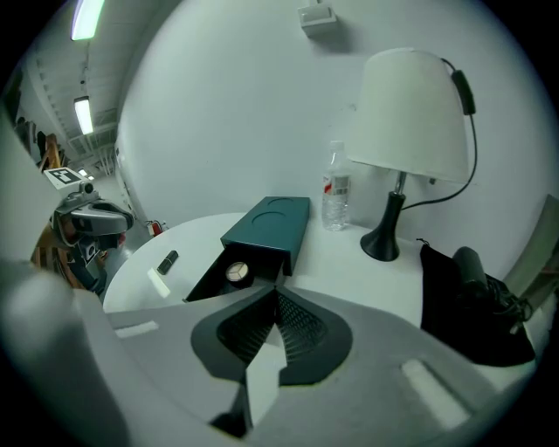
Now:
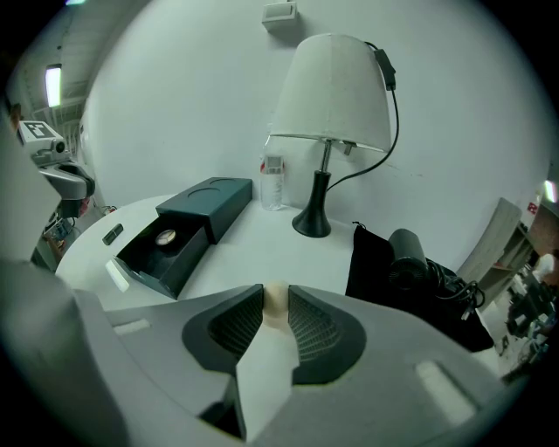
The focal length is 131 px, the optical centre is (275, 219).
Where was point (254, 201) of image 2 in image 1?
[312, 220]
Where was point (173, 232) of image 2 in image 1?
[244, 265]
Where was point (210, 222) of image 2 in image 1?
[290, 257]
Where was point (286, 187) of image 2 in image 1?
[350, 204]
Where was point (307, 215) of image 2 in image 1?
[377, 238]
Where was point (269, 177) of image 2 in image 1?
[334, 197]
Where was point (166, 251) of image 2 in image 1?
[240, 286]
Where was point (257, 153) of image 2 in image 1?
[315, 170]
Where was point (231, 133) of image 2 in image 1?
[285, 150]
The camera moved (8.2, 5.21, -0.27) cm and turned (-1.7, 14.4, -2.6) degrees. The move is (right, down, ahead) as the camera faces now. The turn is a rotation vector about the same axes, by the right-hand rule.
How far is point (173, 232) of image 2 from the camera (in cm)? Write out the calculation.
Match in image 1: (244, 265)
Lens distortion: too large to triangulate
Depth by eye ≈ 23.0 cm
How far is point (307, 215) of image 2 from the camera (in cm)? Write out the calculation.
Match in image 1: (377, 238)
Lens distortion: too large to triangulate
Depth by eye ≈ 29.8 cm
